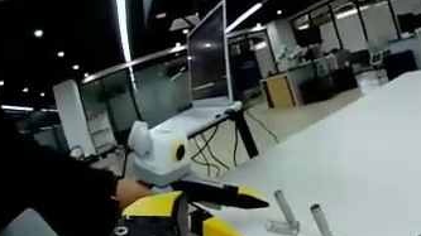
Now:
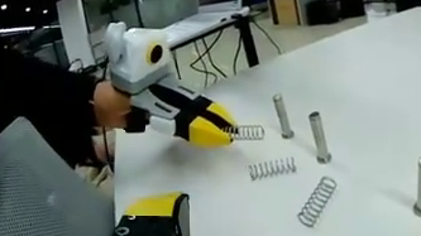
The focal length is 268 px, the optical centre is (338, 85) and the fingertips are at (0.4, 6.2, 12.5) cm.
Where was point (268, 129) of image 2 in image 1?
[274, 222]
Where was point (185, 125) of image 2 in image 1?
[199, 222]
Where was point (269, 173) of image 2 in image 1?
out of view
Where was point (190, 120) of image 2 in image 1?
[204, 218]
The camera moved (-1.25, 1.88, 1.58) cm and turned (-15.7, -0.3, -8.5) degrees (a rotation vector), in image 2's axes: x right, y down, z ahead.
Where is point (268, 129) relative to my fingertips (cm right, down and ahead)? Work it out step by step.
Match in image 1: (274, 222)
Lens distortion: too large to triangulate
Depth by eye ~ 36.9 cm
Right of the camera ~ -9.9 cm
Down from the camera ~ 6.3 cm
From the fingertips = (right, down, depth) - fingertips = (-9.9, 6.3, 36.9) - (0.4, 6.2, 12.5) = (-10.3, 0.1, 24.4) cm
If I closed now, would that point be between the fingertips? no
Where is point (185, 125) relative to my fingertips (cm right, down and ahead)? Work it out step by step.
Match in image 1: (199, 222)
Lens distortion: too large to triangulate
Depth by eye ~ 25.3 cm
Right of the camera ~ -16.5 cm
Down from the camera ~ 4.3 cm
From the fingertips = (right, down, depth) - fingertips = (-16.5, 4.3, 25.3) - (0.4, 6.2, 12.5) = (-16.9, -1.9, 12.8) cm
If I closed now, would that point be between the fingertips? no
